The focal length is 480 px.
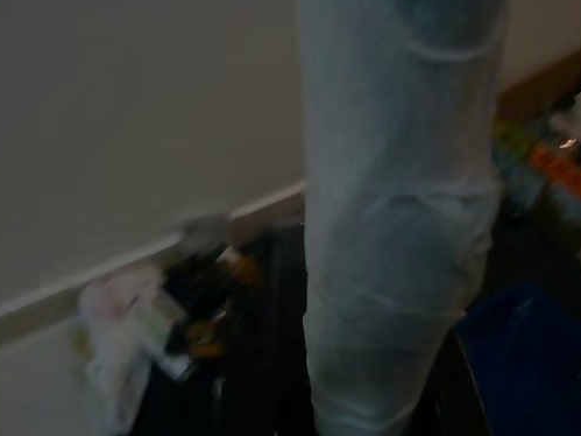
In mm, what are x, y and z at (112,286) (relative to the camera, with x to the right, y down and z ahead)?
(-263, 100, 717)

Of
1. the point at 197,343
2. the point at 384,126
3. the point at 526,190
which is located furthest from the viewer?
the point at 526,190

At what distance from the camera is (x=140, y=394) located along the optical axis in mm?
662

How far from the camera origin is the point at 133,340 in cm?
67.8

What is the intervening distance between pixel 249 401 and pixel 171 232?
690 millimetres

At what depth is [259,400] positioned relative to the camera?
0.206ft

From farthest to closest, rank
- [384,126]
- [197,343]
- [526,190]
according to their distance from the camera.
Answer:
[526,190]
[197,343]
[384,126]

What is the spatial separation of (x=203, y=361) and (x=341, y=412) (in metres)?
0.65

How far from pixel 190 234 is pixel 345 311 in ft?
2.28

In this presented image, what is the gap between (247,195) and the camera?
74.1 centimetres

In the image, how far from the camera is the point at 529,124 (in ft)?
2.60

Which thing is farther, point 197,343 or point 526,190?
point 526,190

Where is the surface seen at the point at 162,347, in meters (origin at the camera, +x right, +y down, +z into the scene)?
(-0.176, 0.179, 0.673)

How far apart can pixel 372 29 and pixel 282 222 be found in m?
0.75

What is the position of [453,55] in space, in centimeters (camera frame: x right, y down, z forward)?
(1.7, -1.7, 4.8)

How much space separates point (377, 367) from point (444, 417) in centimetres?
1.5

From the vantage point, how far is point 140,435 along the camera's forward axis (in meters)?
0.64

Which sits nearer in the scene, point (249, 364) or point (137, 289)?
point (249, 364)

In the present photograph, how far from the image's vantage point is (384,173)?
5.0cm

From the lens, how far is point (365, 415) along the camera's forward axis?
62mm

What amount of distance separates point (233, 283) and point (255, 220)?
0.14m

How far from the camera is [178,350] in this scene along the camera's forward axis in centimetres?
61.2

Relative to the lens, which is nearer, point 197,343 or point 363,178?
point 363,178
